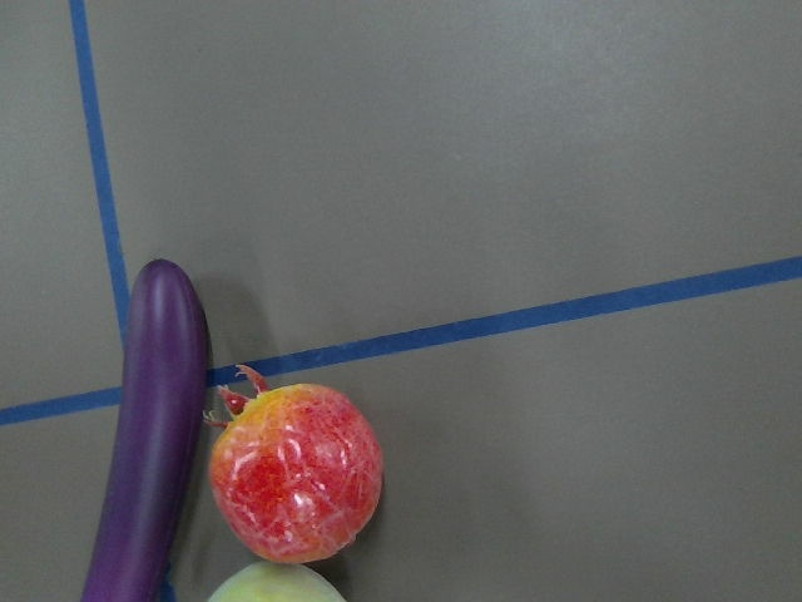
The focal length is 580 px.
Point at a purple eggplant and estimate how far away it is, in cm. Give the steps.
Pixel: (159, 419)
Edges: (117, 429), (196, 442)
Span in pixels = √((196 − 117)² + (442 − 429)²) = 80 px
Real span ≈ 4.0 cm
Depth = focal length × real span ÷ span in pixels = 580 × 4.0 ÷ 80 = 29.0 cm
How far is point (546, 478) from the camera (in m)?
0.290
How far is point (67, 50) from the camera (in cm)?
35.2
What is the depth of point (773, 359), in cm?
27.4
